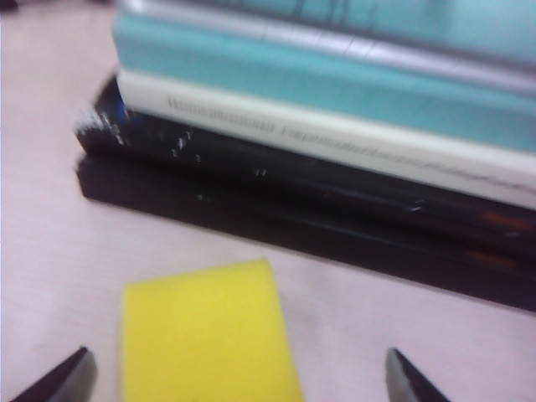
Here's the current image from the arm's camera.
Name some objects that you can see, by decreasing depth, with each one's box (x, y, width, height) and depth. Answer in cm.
1. black book: [77, 155, 459, 157]; 21.4 cm
2. teal book: [123, 0, 413, 66]; 21.4 cm
3. black book: [76, 79, 460, 181]; 20.7 cm
4. white book: [118, 69, 418, 140]; 19.6 cm
5. teal book: [114, 13, 422, 139]; 18.9 cm
6. yellow block: [122, 260, 180, 142]; 16.2 cm

